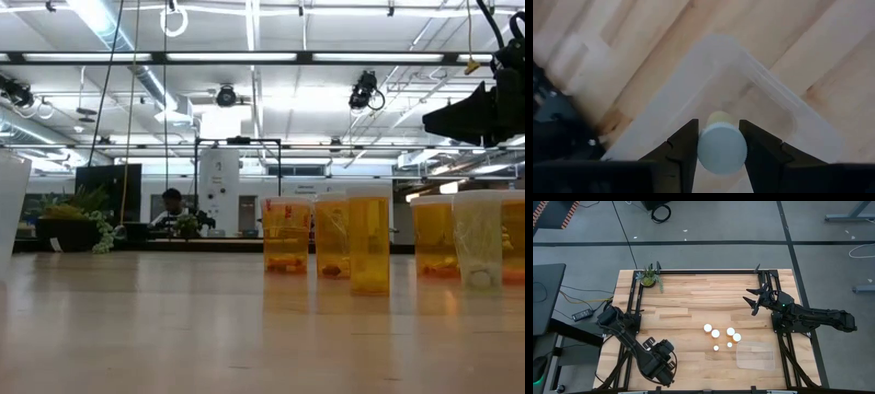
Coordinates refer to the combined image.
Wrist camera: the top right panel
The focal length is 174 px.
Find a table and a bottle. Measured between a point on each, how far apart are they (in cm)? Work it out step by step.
Table: at (832, 64), depth: about 19.3 cm
Bottle: at (721, 147), depth: about 8.8 cm
Offset across the image: about 14.9 cm
Depth offset = 19.3 - 8.8 = 10.5 cm
Total distance = sqrt(offset across the image^2 + depth offset^2) = sqrt(14.9^2 + 10.5^2) = 18.2 cm
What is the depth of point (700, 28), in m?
0.232
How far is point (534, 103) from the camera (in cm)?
29.1
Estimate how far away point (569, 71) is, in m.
0.297
